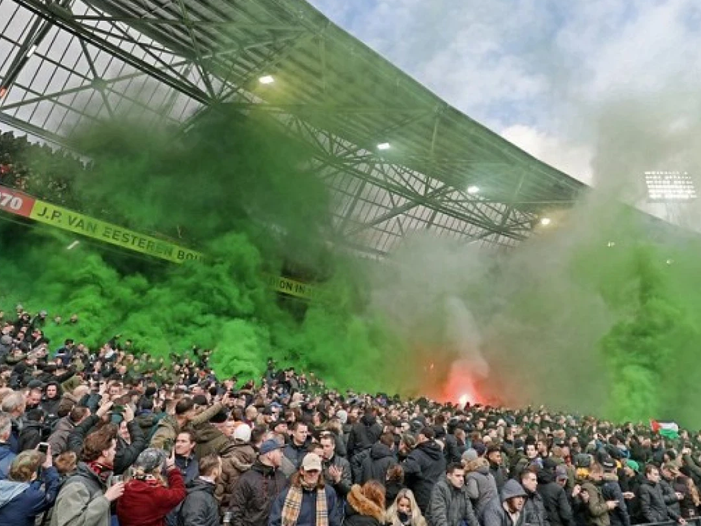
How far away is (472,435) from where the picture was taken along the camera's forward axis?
329 inches

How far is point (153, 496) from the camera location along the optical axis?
342cm

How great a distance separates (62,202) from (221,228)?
17.2 feet

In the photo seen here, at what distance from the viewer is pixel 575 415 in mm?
16599

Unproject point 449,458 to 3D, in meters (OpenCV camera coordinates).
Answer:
(1.25, 2.45, 6.76)

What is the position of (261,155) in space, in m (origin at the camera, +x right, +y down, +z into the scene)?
(-3.46, -4.30, 22.36)

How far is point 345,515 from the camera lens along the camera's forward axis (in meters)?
3.76

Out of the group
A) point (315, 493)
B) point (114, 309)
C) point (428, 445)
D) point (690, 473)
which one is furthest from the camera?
point (114, 309)

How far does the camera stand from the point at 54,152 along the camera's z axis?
67.7 ft

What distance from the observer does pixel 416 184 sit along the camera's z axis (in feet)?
92.1

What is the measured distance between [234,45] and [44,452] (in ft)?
56.2

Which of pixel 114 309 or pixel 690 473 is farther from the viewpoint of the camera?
pixel 114 309

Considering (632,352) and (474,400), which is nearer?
(632,352)

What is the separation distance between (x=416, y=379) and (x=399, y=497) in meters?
21.8

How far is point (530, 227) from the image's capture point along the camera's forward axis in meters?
29.2

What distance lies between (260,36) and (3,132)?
975 centimetres

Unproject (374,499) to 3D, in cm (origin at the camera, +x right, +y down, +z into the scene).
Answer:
(17, 160, 371)

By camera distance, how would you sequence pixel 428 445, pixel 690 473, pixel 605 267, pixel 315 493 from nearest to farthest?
pixel 315 493
pixel 428 445
pixel 690 473
pixel 605 267

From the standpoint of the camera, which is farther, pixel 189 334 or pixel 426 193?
pixel 426 193

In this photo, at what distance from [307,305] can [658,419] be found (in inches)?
583

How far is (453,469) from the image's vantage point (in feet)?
14.9

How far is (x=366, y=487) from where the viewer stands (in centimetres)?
376

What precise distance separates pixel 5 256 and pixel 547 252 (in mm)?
22429
